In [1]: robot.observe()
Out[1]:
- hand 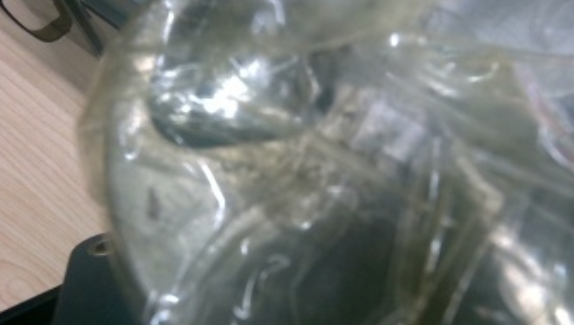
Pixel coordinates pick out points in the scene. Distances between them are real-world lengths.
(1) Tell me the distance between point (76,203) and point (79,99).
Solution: roughly 9.5 cm
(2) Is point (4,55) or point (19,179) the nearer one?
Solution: point (19,179)
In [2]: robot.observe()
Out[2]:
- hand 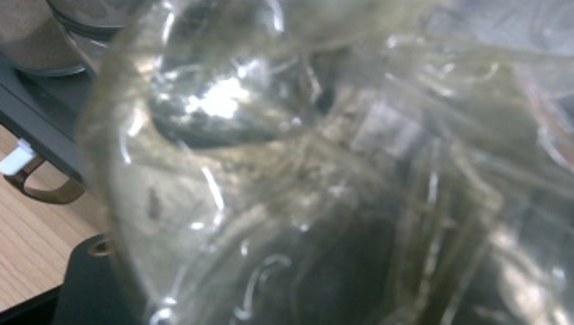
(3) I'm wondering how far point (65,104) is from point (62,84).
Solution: roughly 1.6 cm
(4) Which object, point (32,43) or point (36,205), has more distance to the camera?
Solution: point (36,205)
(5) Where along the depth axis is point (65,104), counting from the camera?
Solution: roughly 22.7 cm
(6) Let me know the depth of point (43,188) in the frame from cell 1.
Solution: roughly 29.7 cm
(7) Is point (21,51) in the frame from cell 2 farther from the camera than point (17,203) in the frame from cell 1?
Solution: no
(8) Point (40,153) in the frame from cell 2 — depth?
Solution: roughly 23.3 cm
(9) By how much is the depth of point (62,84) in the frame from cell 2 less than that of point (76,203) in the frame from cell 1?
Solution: 6.1 cm
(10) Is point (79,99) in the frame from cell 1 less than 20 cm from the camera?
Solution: no
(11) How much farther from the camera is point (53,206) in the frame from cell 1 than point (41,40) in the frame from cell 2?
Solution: 8.5 cm
